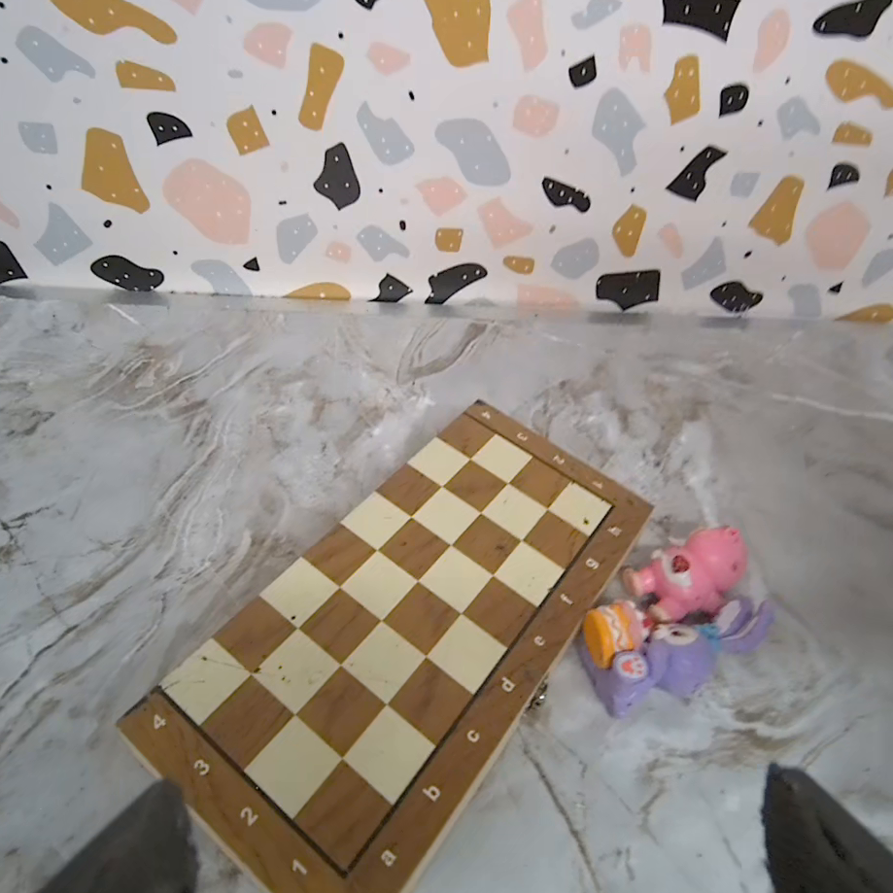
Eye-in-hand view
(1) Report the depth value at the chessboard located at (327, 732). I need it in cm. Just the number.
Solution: 25.7
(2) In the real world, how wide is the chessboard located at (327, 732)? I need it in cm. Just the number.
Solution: 12.1
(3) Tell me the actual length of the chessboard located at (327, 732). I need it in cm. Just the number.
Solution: 23.7
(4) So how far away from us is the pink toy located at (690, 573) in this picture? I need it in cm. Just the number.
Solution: 33.1
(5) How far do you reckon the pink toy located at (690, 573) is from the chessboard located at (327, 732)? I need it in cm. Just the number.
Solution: 18.7
